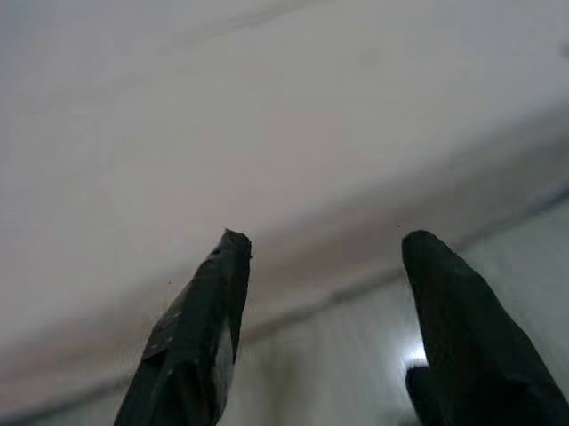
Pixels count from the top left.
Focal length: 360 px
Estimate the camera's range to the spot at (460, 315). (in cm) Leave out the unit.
7.2
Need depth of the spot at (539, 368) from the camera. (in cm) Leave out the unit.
6.2
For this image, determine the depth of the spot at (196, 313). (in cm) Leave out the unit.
7.0
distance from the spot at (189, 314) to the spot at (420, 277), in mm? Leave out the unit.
58
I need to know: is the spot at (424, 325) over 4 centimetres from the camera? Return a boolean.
True
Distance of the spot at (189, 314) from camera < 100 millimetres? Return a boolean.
True
